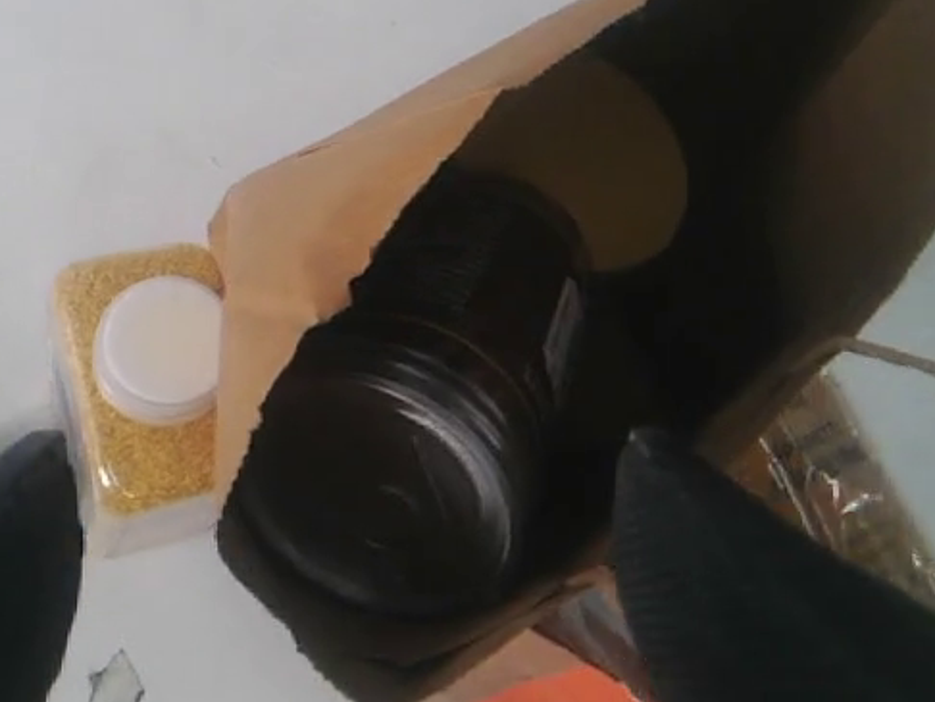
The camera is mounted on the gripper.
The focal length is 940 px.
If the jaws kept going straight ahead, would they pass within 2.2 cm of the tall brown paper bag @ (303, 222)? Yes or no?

Yes

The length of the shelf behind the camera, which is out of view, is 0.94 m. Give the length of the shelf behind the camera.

The shelf behind the camera is 0.94 m long.

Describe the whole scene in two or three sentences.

An open brown paper bag lies across a pale surface, with a dark, round-topped jar in its shadowy interior. To the left is a clear container filled with something golden and topped with a white lid, and to the right a shiny clear package is partly hidden. Two dark gripper fingers reach in from the lower left and lower right, and something orange shows at the bottom edge.

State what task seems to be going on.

The gripper seems to be putting a jar into a paper bag or taking it out.

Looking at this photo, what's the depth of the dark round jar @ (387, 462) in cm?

22.4 cm

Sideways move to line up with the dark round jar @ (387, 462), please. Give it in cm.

1.0 cm to the right

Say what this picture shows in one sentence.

A gripper with two dark fingers is over an open brown paper bag holding a dark round jar, beside a clear container of golden contents with a white lid.

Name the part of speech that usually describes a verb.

An adverb usually describes a verb.

